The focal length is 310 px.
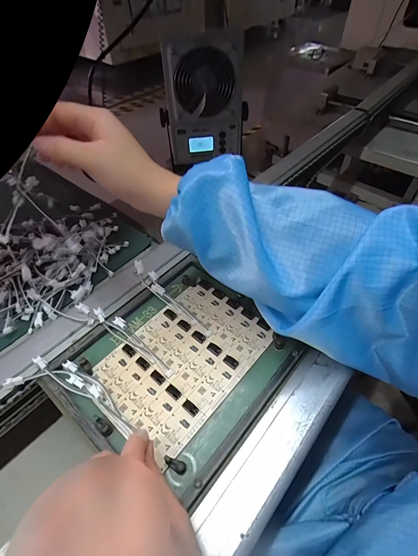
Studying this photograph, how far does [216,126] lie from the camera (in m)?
0.591

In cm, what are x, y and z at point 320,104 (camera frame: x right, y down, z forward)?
(31.1, -48.6, 85.3)

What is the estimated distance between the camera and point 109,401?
0.305 meters

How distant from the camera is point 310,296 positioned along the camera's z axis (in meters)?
0.266

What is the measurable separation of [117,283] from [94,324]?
0.219ft

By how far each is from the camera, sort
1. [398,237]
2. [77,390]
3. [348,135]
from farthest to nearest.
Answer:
1. [348,135]
2. [77,390]
3. [398,237]

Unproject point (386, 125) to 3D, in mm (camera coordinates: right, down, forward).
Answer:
(461, -395, 791)

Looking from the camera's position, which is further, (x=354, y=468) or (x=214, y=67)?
(x=214, y=67)

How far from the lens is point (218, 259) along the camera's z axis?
280 mm

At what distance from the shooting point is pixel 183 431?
0.294 meters

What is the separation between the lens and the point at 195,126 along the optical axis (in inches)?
22.97

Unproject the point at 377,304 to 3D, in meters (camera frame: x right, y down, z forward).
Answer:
(0.144, 0.023, 0.260)

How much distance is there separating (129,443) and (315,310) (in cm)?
18.0

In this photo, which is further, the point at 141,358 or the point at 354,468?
the point at 354,468

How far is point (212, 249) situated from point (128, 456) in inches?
6.81

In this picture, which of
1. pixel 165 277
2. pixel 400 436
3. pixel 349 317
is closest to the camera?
pixel 349 317

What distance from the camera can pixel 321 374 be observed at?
12.65 inches

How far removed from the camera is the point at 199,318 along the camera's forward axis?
376mm

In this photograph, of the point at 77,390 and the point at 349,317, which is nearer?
the point at 349,317

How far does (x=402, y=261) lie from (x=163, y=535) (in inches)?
9.97

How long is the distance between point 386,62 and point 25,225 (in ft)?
3.317

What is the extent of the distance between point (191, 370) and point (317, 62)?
120.2cm

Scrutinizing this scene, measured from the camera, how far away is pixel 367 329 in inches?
11.19
